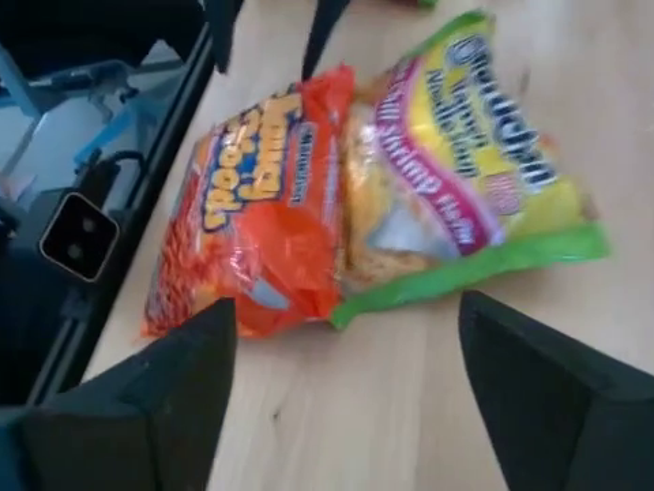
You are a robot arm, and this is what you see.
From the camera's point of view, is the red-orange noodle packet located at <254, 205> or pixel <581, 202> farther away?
the red-orange noodle packet located at <254, 205>
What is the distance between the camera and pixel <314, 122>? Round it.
0.22 m
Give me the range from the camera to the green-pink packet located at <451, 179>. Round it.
0.19 m
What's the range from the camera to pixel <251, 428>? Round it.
0.20 m
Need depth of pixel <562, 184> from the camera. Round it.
0.17 m
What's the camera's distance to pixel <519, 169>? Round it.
0.18 m
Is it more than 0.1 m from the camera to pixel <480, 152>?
yes
